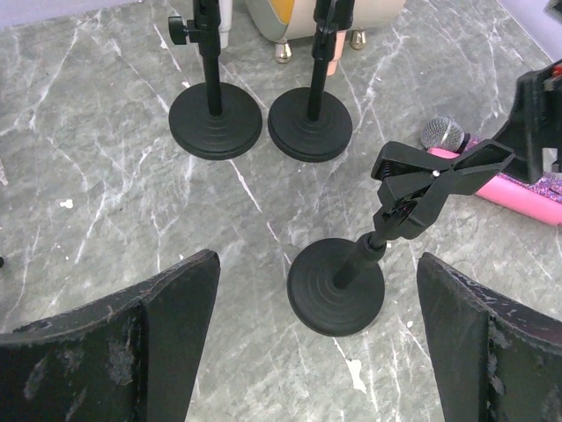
The lateral correction needed for the pink microphone at 500,190 is to the right.
The forward distance from the fingertips along the approach axis to the pink microphone at 500,190 is 258 mm.
